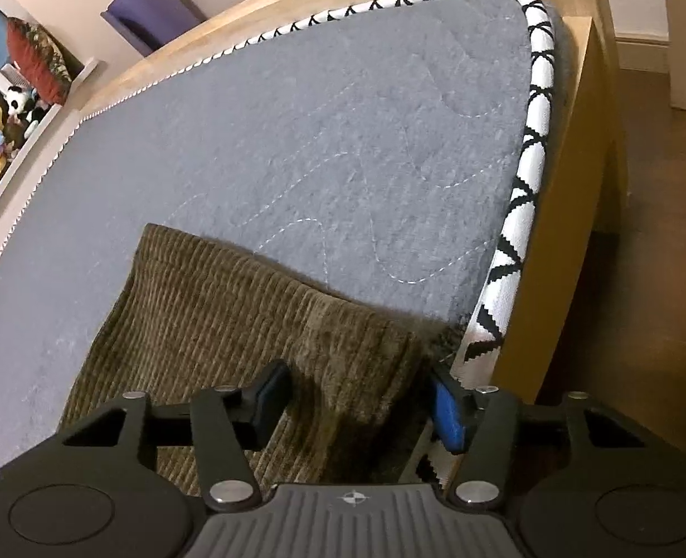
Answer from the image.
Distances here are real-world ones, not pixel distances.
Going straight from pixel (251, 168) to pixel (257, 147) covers 2.2 cm.
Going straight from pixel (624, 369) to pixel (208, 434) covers 57.2 cm.
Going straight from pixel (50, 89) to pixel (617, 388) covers 169.6 cm.
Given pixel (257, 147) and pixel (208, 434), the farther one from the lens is pixel (257, 147).
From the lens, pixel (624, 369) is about 46.5 cm away.
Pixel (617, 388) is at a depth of 45.8 cm.
